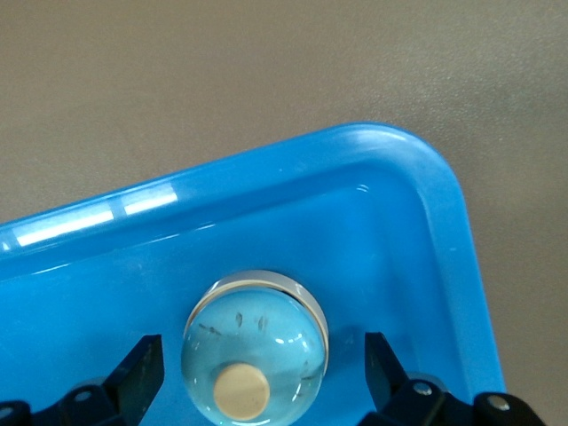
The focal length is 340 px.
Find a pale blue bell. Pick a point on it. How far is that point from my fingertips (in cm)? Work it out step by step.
Where the fingertips would meet: pixel (263, 339), depth ≈ 16.4 cm
Pale blue bell: pixel (256, 343), depth ≈ 12.3 cm
Forward = object depth − fingertip depth = 12.3 − 16.4 = -4.1 cm
Right of the fingertips ≈ 0.0 cm
Down from the fingertips ≈ -1.3 cm
Distance = √(forward² + right² + down²) = √((-4.1)² + 0.0² + (-1.3)²) = 4.3 cm
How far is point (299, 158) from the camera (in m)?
0.12
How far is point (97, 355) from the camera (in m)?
0.17
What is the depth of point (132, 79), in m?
0.15
